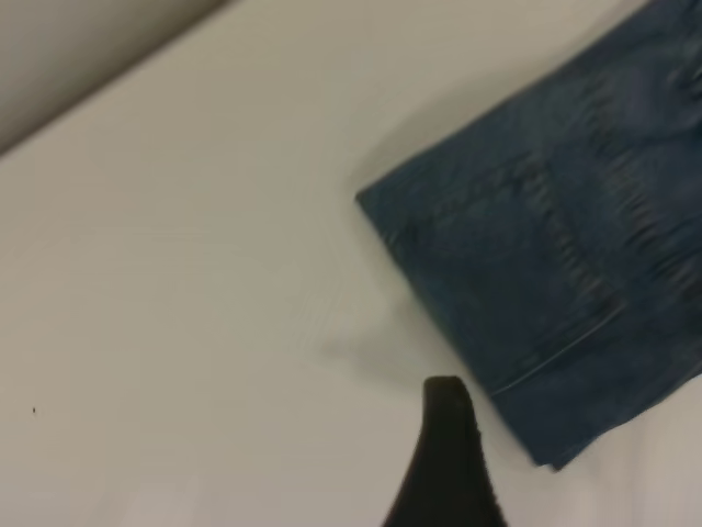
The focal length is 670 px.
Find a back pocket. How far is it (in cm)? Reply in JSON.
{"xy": [496, 264], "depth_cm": 39.6}
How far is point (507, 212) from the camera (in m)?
0.40
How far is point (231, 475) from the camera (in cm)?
40.4
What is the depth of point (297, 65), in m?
0.43
